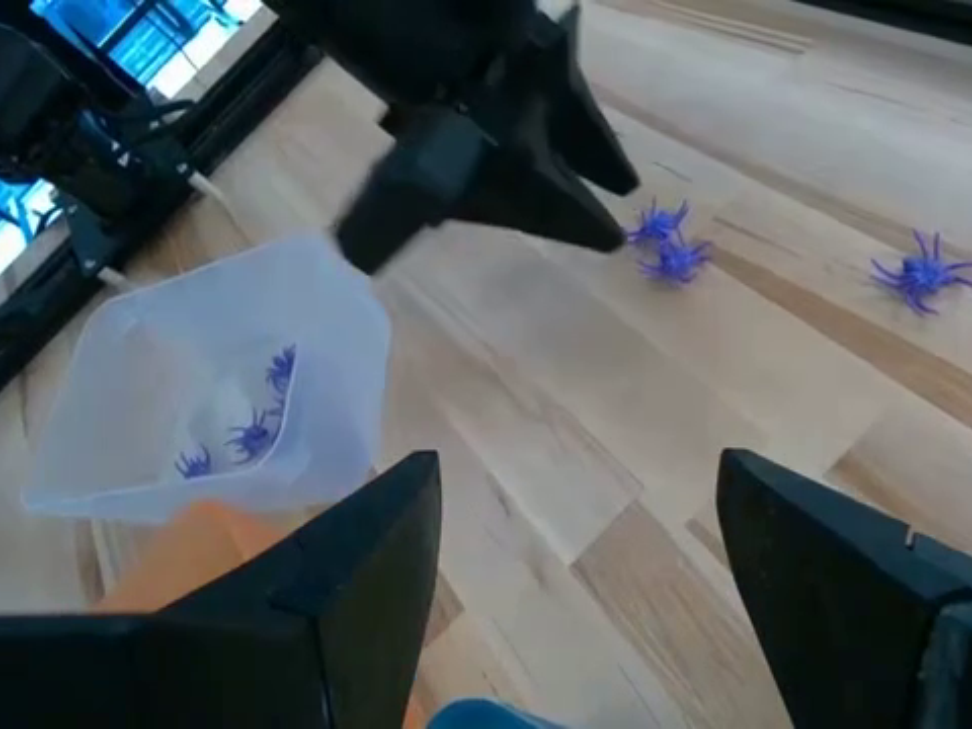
Does moving the purple spider-like Halloween decoration near x=679, y=262 leftward, as the camera sees it, eat into the gap between it and the purple spider near x=926, y=276? Answer: no
To move the view from the purple spider near x=926, y=276 over to the purple spider-like Halloween decoration near x=679, y=262, should the camera pan left or right? Answer: left
